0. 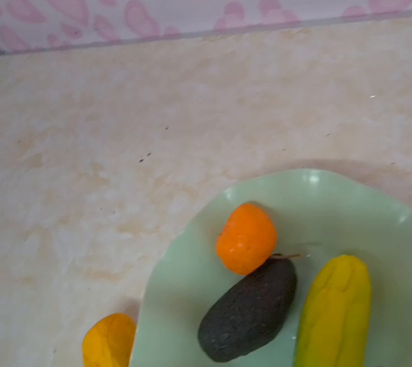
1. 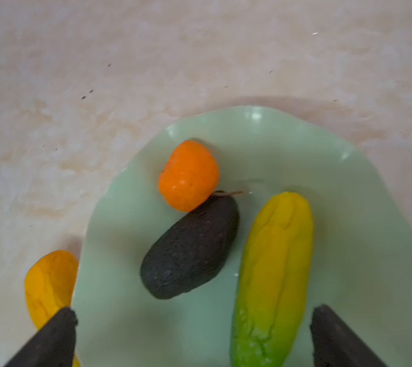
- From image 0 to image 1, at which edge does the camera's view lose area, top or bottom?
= top
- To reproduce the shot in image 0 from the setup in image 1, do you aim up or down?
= up
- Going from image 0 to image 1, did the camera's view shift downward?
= yes
